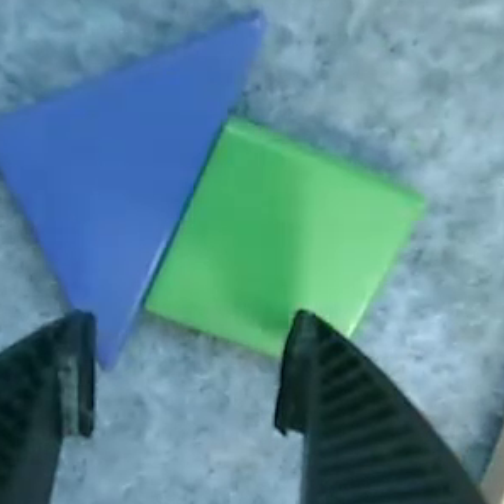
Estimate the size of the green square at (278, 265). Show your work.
Real size: about 3.5 cm
Endpoints: (243, 343), (329, 155)
Size in the image = sqrt((329 - 243)^2 + (343 - 155)^2) = 207 px
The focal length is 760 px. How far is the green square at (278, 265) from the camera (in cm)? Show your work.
Depth = focal length * real size / size in the image = 760 * 3.5 / 207 = 12.9 cm
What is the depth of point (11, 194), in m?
0.133
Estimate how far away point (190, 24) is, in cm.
12.3
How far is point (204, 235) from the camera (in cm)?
12.3
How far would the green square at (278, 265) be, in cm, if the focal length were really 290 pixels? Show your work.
Depth = focal length * real size / size in the image = 290 * 3.5 / 207 = 4.9 cm
